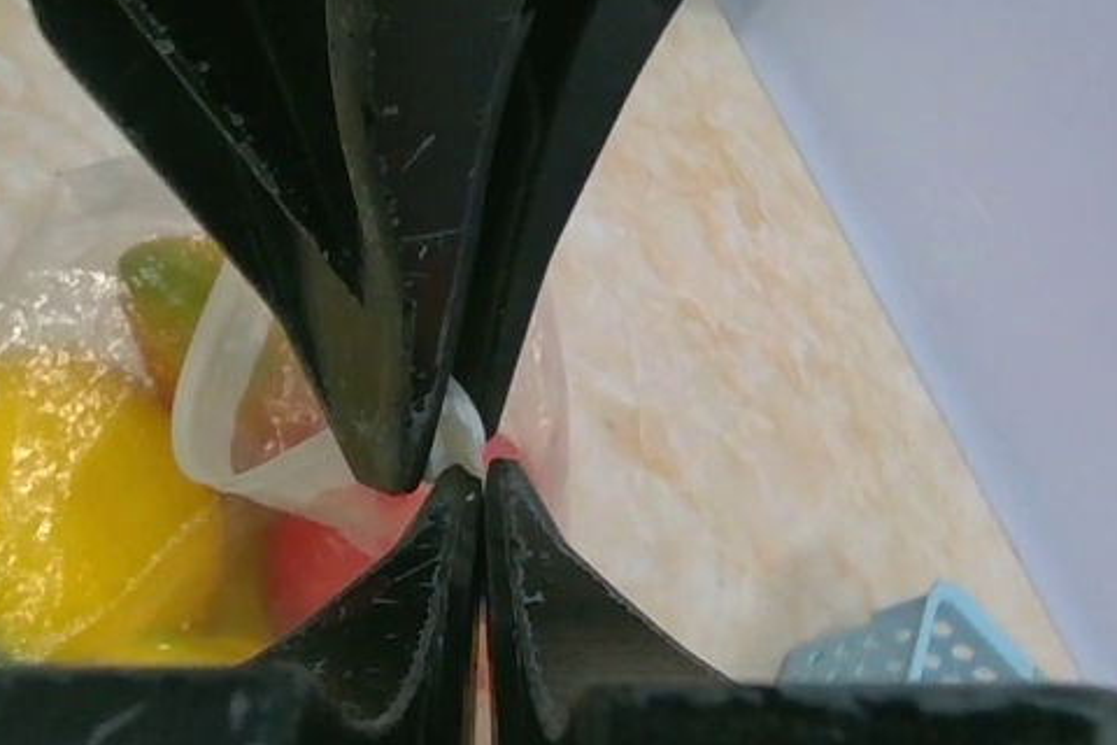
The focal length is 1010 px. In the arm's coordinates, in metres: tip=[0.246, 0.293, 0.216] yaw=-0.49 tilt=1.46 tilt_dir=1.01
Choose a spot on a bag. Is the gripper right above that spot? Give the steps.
Bag: at (143, 515)
Spot straight below the gripper: (100, 721)
Error right in the picture ≈ -0.024 m, after correcting for the viewing angle (in raw pixels, the point is right of the landing spot)
Error up in the picture ≈ 0.022 m
Picture right, in the arm's axes = (cos(yaw), sin(yaw)) = (cos(-0.49), sin(-0.49)) = (0.882, -0.471)
Picture up, in the arm's axes = (-sin(yaw), cos(yaw)) = (0.471, 0.882)
Move = error right × picture right + error up × picture up = -0.024 × (0.882, -0.471) + 0.022 × (0.471, 0.882) = (-0.011, 0.031) m
New position = tip + move = (0.246, 0.293) + (-0.011, 0.031) = (0.235, 0.324) m
Distance to move = √((-0.011)² + 0.031²) = 0.033 m
Lined up (within 0.02 m)? 0.033 ≥ 0.02, so no
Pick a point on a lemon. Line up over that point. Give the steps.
Lemon: at (61, 520)
Spot straight below the gripper: (100, 721)
Error right in the picture ≈ -0.040 m
Error up in the picture ≈ 0.020 m
Picture right, in the arm's axes = (cos(yaw), sin(yaw)) = (cos(-0.49), sin(-0.49)) = (0.882, -0.471)
Picture up, in the arm's axes = (-sin(yaw), cos(yaw)) = (0.471, 0.882)
Move = error right × picture right + error up × picture up = -0.040 × (0.882, -0.471) + 0.020 × (0.471, 0.882) = (-0.026, 0.036) m
New position = tip + move = (0.246, 0.293) + (-0.026, 0.036) = (0.220, 0.329) m
Distance to move = √((-0.026)² + 0.036²) = 0.044 m
Lined up already (within 0.02 m)? 0.044 ≥ 0.02, so no
